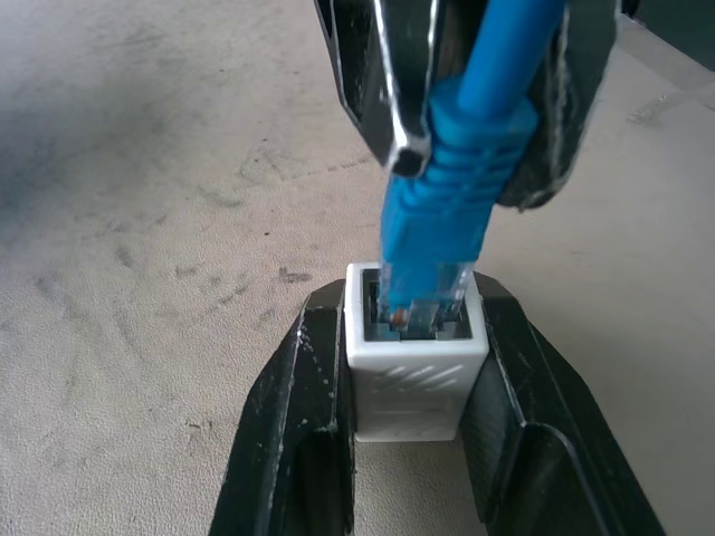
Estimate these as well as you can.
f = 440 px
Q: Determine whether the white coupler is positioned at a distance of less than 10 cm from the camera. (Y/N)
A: Y.
